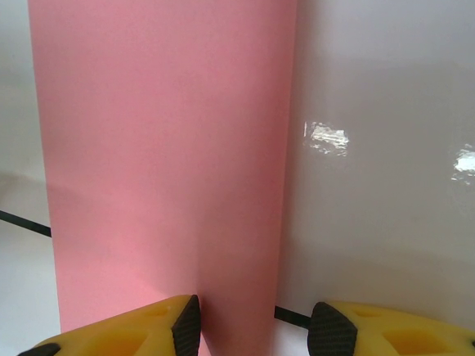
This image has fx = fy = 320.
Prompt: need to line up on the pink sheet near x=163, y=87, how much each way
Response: 2.6 cm to the left, 5.9 cm up

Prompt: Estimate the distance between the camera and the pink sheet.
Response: roughly 8.2 cm

